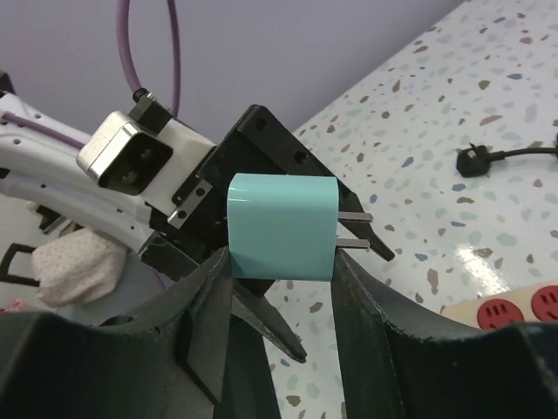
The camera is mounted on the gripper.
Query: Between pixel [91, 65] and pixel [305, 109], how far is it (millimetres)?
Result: Approx. 410 millimeters
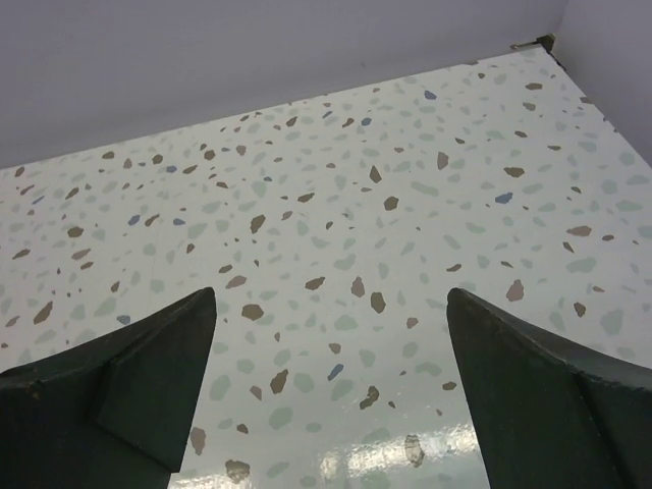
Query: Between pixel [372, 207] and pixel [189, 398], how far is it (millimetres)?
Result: Approx. 313 millimeters
